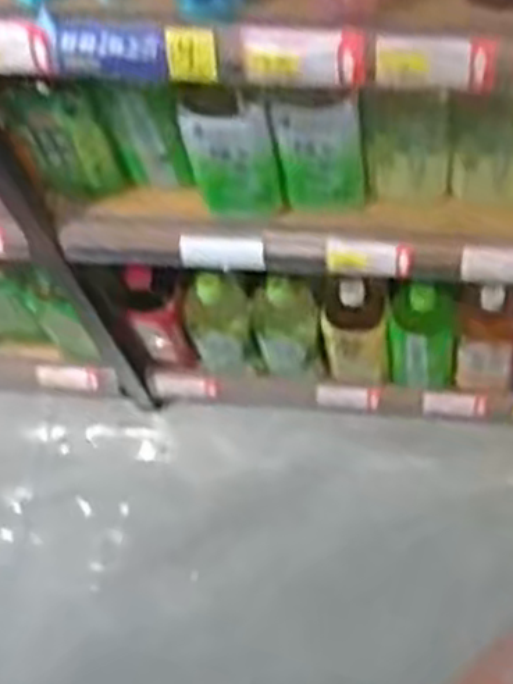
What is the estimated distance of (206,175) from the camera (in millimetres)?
1090

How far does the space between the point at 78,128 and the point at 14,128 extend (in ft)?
0.208

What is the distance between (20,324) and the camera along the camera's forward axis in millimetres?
1488

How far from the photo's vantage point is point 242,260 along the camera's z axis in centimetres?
119.4

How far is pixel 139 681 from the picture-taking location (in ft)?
5.016

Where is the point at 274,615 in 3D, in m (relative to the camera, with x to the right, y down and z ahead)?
(0.027, 0.421, 1.534)

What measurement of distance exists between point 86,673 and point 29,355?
0.487 m

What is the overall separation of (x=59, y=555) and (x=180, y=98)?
833mm

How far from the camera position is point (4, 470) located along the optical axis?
62.93 inches

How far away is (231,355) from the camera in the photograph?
144.7 centimetres

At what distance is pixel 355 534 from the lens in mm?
1518

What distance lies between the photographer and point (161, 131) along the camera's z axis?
1072 mm

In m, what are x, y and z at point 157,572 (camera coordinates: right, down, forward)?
(-0.153, 0.362, 1.586)

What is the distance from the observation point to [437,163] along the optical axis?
1.074 meters

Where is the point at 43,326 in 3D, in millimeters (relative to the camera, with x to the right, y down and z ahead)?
(-289, -15, 1473)

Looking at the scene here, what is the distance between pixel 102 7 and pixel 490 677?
0.750m

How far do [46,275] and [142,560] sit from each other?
19.34 inches
